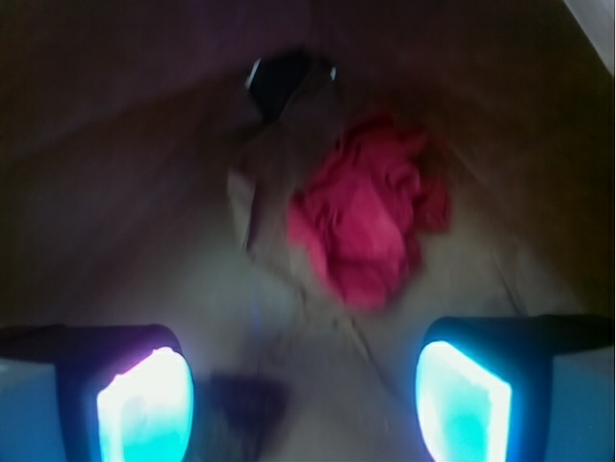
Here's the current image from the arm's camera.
- What's the distance from my viewpoint to the point at (394, 312)?
(1) 30 mm (2) 62 mm (3) 130 mm
- (3)
- The point at (29, 178) or the point at (192, 166), which one's closer?
(1) the point at (29, 178) (2) the point at (192, 166)
- (1)
- How far from the camera would you say the point at (211, 55) is?
(1) 109 mm (2) 49 mm (3) 33 mm (4) 73 mm
- (4)
- Depth of the point at (197, 141) from the viewer?
(1) 200 mm (2) 301 mm (3) 133 mm
- (3)
- How much further from the camera does the point at (171, 266) appear to be than the point at (332, 209)?
(1) 19 mm (2) 32 mm (3) 54 mm
- (2)
- How far apart, point to point, are the point at (29, 178) and the point at (192, 166)?
(1) 34 mm (2) 59 mm
- (2)
